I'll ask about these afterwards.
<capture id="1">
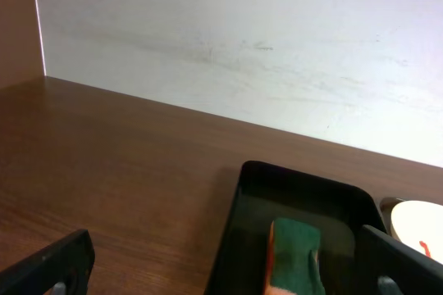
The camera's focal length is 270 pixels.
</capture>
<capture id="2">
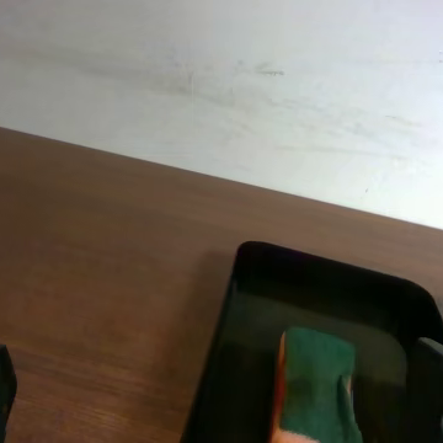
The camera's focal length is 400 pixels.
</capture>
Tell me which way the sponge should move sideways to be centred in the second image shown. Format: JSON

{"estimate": "left"}

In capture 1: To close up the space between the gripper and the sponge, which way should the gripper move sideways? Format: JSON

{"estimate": "right"}

